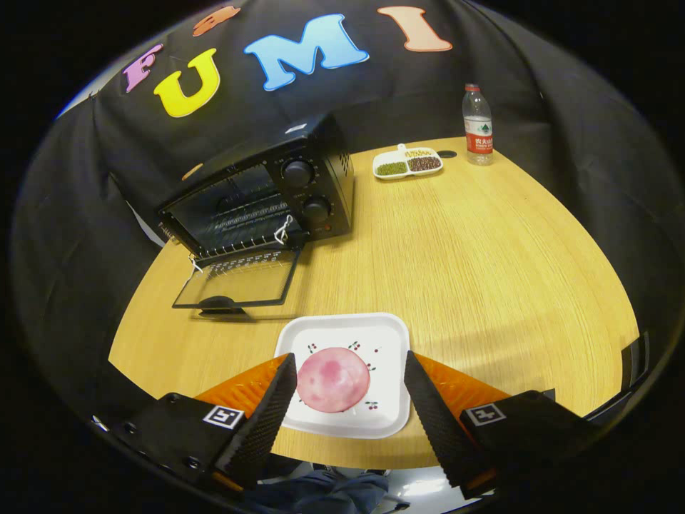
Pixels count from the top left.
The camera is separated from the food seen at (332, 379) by 21cm.
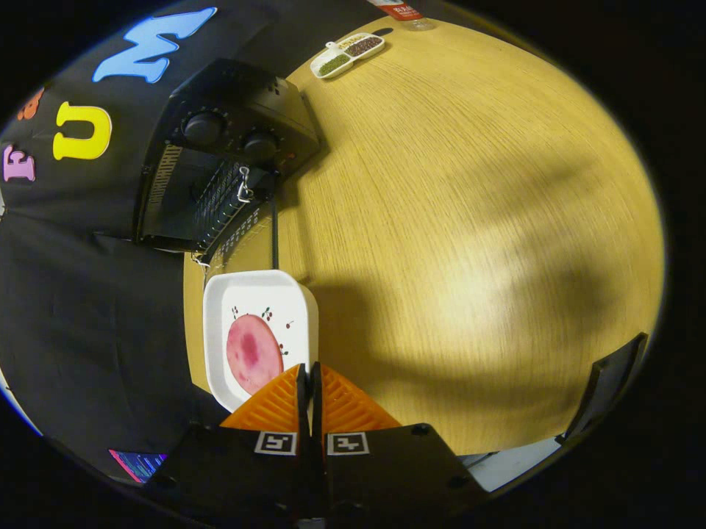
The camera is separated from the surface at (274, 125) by 19cm.
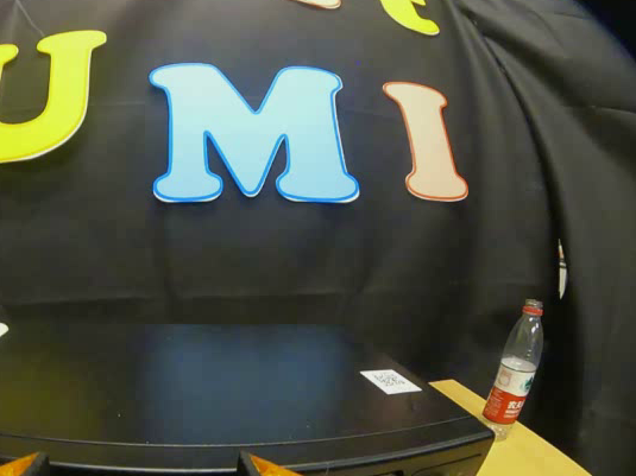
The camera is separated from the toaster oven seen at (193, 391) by 19cm.
